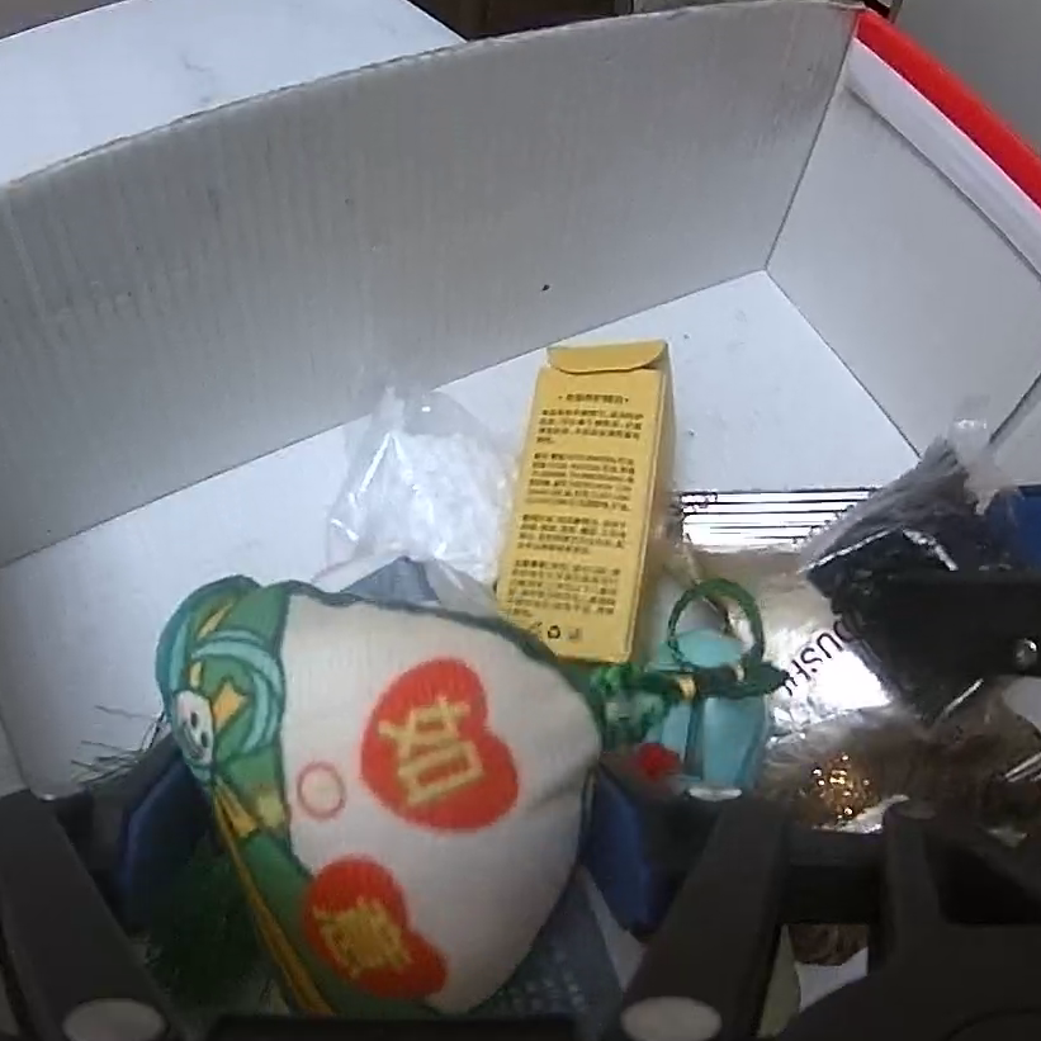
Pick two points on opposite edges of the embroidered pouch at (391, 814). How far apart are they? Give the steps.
Real size ≈ 5.2 cm
Endpoints: (196, 776), (576, 851)
Size in the image = √((576 - 196)² + (851 - 776)²) = 387 px
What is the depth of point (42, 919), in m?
0.072
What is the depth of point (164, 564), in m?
0.238
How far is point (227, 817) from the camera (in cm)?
12.4
